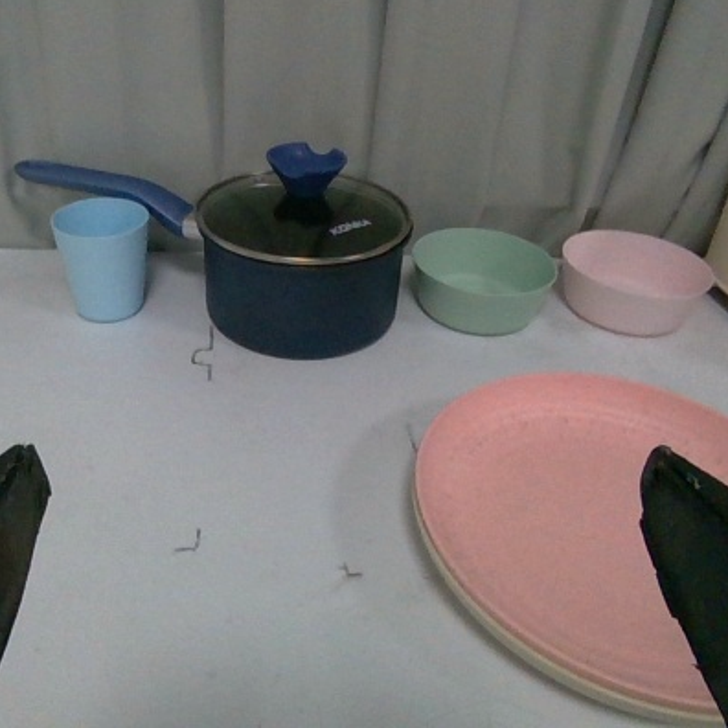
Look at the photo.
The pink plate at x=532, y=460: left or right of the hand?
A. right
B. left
A.

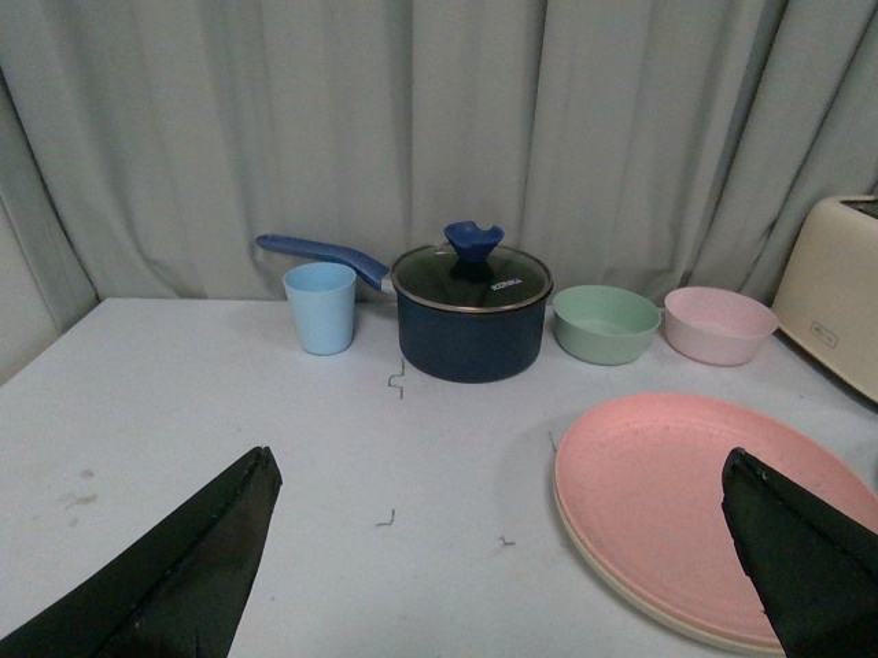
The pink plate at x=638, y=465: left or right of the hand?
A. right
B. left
A.

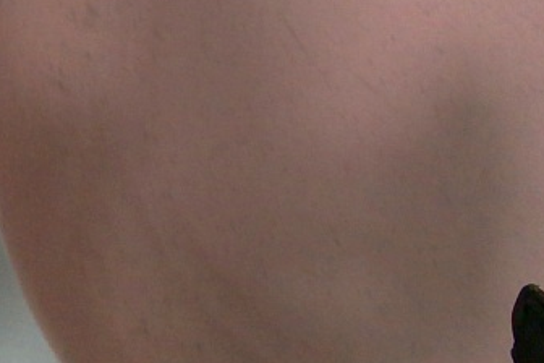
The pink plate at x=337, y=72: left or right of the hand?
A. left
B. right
B.

